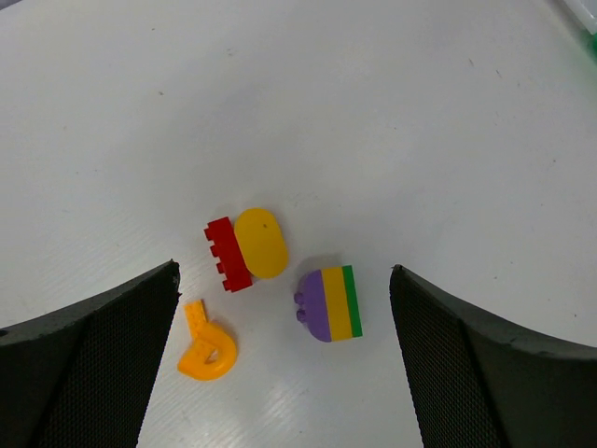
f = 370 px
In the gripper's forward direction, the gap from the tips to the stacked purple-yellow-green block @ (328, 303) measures 7.2 cm.
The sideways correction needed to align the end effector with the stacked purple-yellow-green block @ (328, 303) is 3.3 cm to the right.
